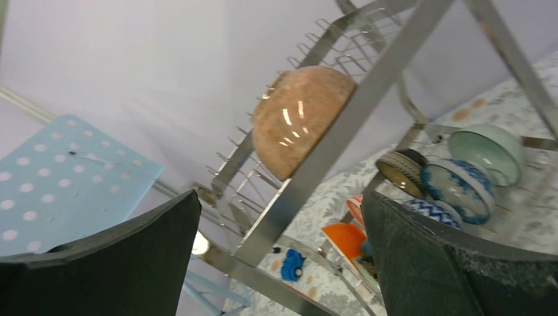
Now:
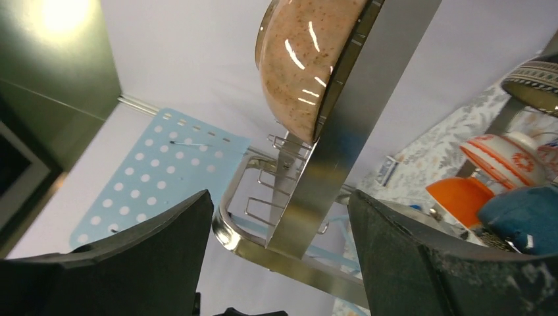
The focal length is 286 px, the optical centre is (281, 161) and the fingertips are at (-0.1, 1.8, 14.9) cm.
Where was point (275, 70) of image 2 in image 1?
[280, 125]
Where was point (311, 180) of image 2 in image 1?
[280, 205]
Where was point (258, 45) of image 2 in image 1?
[263, 104]
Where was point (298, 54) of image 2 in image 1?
[302, 120]
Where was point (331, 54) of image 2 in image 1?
[323, 126]
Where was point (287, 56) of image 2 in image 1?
[293, 119]
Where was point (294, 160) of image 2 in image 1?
[223, 192]
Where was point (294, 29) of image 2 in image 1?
[301, 104]
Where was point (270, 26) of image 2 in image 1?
[280, 95]
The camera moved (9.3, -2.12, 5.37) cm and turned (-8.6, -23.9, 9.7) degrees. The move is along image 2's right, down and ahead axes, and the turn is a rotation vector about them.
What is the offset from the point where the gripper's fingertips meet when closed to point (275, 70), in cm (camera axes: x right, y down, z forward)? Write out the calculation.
In image 1: (280, 125)
Lens distortion: small
Corrected for the turn = (280, 125) rotated by (8.6, 23.9, -9.7) degrees = (397, 64)
Parallax in x = 397 - 275 = 122 px
Pixels from centre = 397 - 281 = 116 px
Depth = (focal length · move right - pixels from centre · move ahead) / parallax = (286 · 9.3 - 116 · 5.37) / 122 = (2659.8 - 622.92) / 122 = 2036.88 / 122 = 16.7 cm
Right of the camera = (x - centre x) · depth / focal length = (275 - 281) · 16.7 / 286 = -0.4 cm
Down from the camera = (y - centre y) · depth / focal length = (70 - 161) · 16.7 / 286 = -5.3 cm
Offset = (right, down, depth) - fingertips = (-0.4, -5.3, 16.7) - (-0.1, 1.8, 14.9) = (-0.3, -7.1, 1.8) cm
Would closing now pinch that exact spot? no
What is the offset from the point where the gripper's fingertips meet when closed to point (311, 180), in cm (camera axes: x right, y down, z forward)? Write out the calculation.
In image 1: (280, 205)
Lens distortion: small
Corrected for the turn = (280, 205) rotated by (8.6, 23.9, -9.7) degrees = (410, 152)
Parallax in x = 410 - 311 = 99 px
Pixels from centre = 410 - 281 = 129 px
Depth = (focal length · move right - pixels from centre · move ahead) / parallax = (286 · 9.3 - 129 · 5.37) / 99 = (2659.8 - 692.73) / 99 = 1967.07 / 99 = 19.9 cm
Right of the camera = (x - centre x) · depth / focal length = (311 - 281) · 19.9 / 286 = 2.1 cm
Down from the camera = (y - centre y) · depth / focal length = (180 - 161) · 19.9 / 286 = 1.3 cm
Offset = (right, down, depth) - fingertips = (2.1, 1.3, 19.9) - (-0.1, 1.8, 14.9) = (2.2, -0.5, 5.0) cm
Would closing now pinch that exact spot? no
